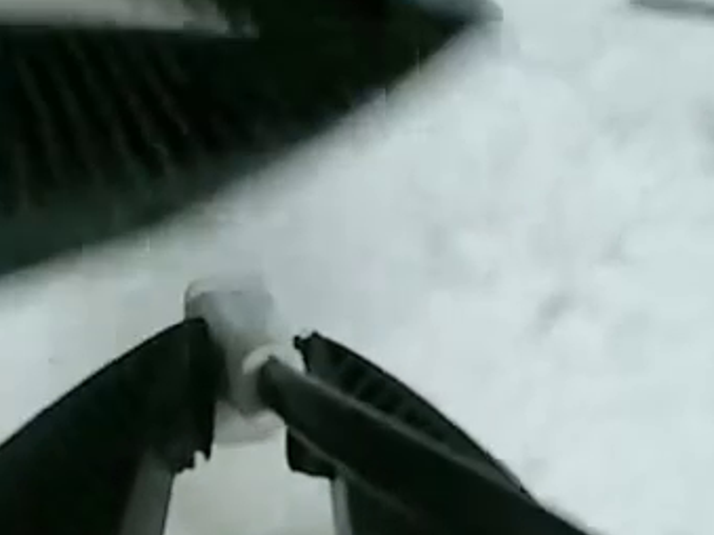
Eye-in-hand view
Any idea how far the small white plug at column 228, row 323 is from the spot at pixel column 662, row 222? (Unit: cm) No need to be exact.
17
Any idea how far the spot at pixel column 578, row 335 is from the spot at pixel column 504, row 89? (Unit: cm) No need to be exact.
8
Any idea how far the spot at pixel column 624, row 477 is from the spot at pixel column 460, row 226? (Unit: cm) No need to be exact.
8
